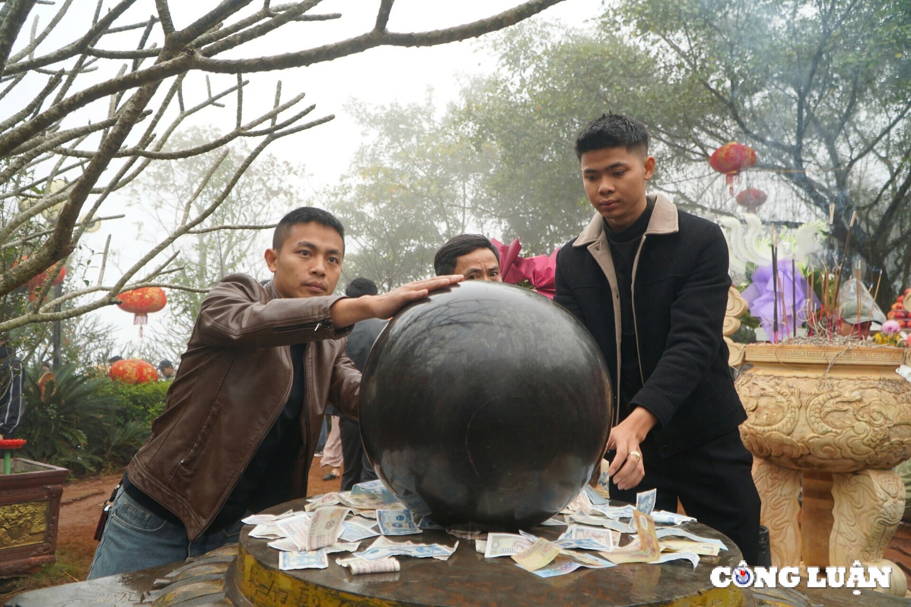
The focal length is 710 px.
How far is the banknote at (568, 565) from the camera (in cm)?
175.1
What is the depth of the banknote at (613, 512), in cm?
231.1
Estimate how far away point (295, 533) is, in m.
2.033
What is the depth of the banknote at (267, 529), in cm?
201.4
